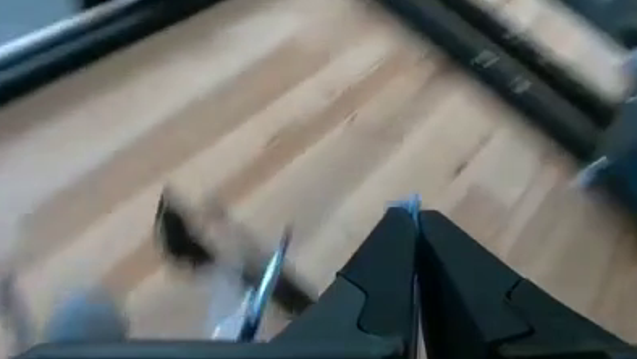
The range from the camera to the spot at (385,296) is 0.068 m.
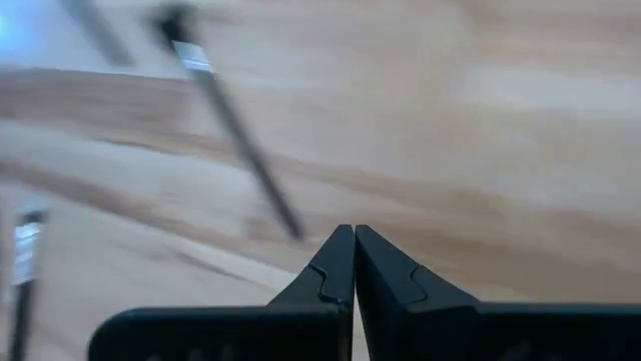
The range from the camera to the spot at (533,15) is 0.124 m.
